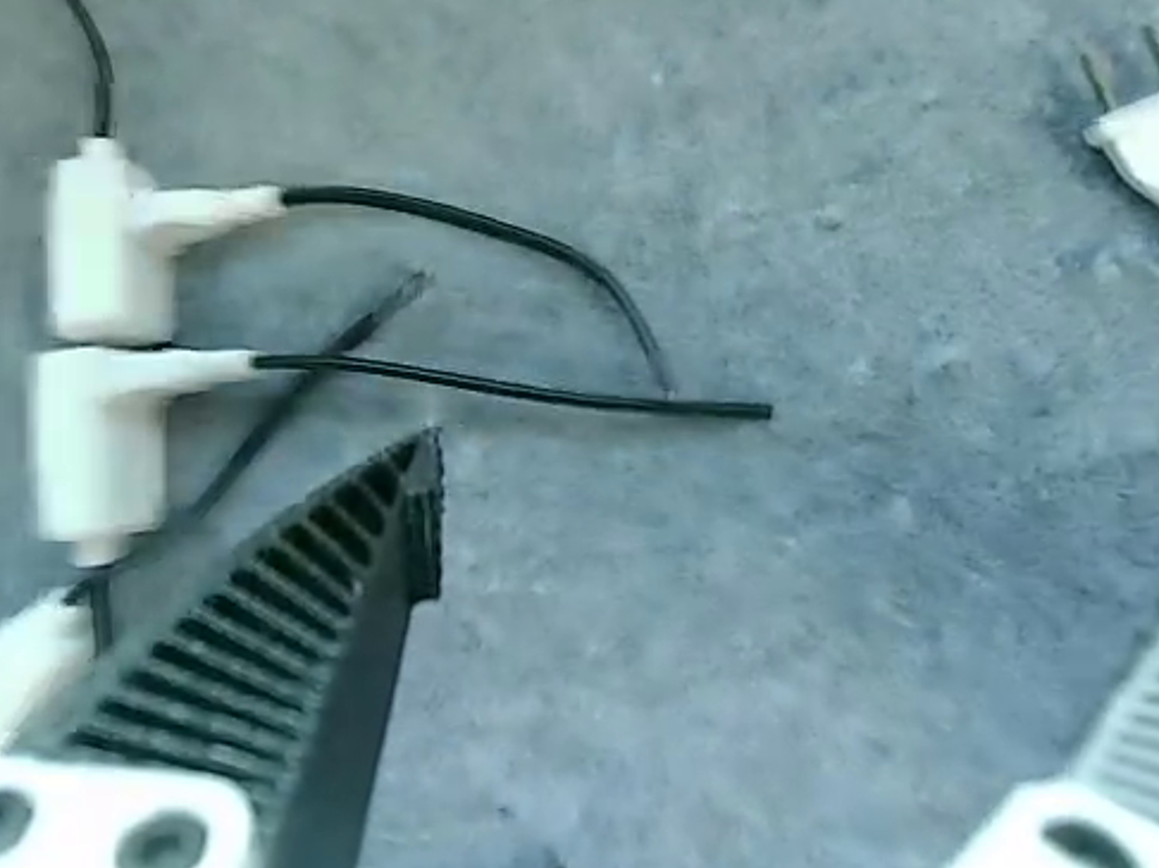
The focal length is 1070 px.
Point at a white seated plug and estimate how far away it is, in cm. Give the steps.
Pixel: (96, 397)
Edges: (138, 529), (143, 350)
Size in the image = √((143 − 138)² + (529 − 350)²) = 179 px
Actual size ≈ 4.8 cm
Distance = focal length × actual size / size in the image = 1070 × 4.8 / 179 = 28.7 cm
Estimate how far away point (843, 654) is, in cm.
24.1
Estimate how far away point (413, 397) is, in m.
0.29
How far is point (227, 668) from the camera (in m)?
0.09
